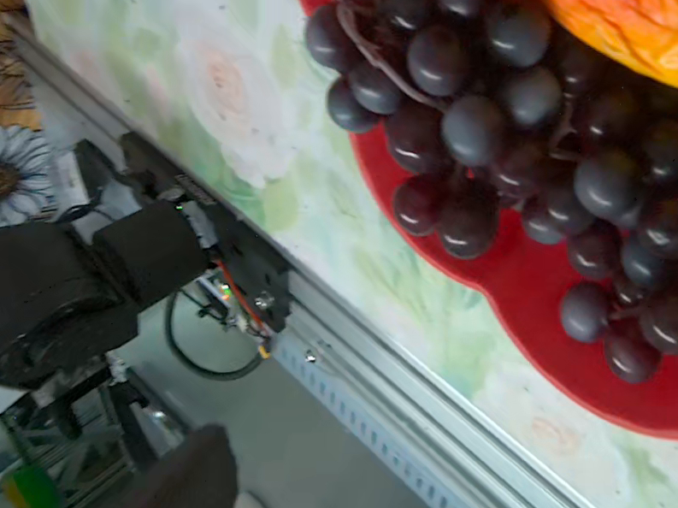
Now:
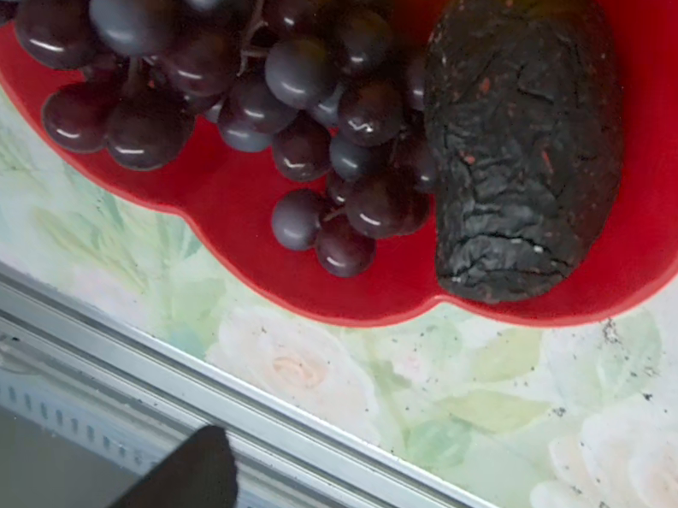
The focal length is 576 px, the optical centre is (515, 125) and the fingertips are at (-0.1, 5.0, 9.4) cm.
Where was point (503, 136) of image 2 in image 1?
out of view
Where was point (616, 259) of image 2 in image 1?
out of view
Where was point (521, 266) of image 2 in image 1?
out of view
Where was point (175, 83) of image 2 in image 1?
[493, 181]
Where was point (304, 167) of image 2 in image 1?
[597, 266]
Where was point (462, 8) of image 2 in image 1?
out of view
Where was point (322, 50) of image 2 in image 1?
[629, 163]
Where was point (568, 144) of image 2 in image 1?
out of view
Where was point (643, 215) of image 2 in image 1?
out of view
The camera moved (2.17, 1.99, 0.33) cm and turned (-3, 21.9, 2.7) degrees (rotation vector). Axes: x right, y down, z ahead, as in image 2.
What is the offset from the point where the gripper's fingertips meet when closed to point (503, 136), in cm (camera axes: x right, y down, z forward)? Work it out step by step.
Same point in image 1: out of view, so can't triangulate
Depth by eye ≈ 13.0 cm
Right of the camera = (x - centre x) * depth / focal length = (503 - 515) * 13.0 / 576 = -0.3 cm
Down from the camera = (y - centre y) * depth / focal length = (136 - 125) * 13.0 / 576 = 0.2 cm
From the fingertips = (right, down, depth) - fingertips = (-0.3, 0.2, 13.0) - (-0.1, 5.0, 9.4) = (-0.2, -4.8, 3.6) cm
Would the fingertips close on that exact spot? no
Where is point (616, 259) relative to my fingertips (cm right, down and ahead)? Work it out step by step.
Same point in image 1: out of view, so can't triangulate
Depth by eye ≈ 16.0 cm
Right of the camera ≈ 2.8 cm
Down from the camera ≈ 3.5 cm
From the fingertips = (right, down, depth) - fingertips = (2.8, 3.5, 16.0) - (-0.1, 5.0, 9.4) = (2.9, -1.5, 6.6) cm
Would the fingertips close on that exact spot? no
